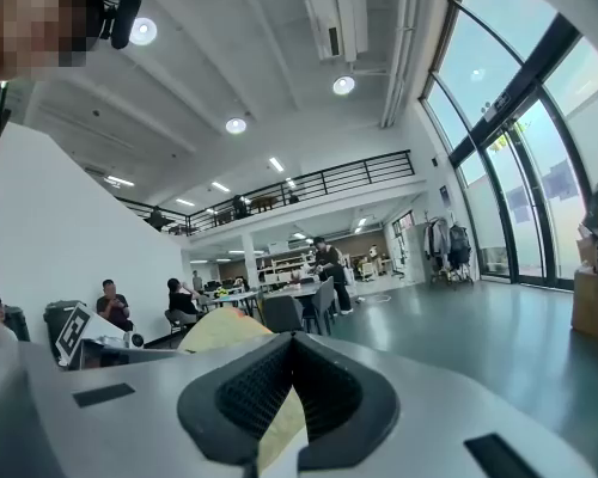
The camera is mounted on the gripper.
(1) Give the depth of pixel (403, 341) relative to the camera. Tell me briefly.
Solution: 1.79m from the camera.
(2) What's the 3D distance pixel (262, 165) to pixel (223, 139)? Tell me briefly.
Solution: Close to 1.69m.
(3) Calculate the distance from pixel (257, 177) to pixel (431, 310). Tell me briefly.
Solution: 6.97m or so.
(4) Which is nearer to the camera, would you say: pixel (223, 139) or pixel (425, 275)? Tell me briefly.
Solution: Pixel (425, 275), I think.
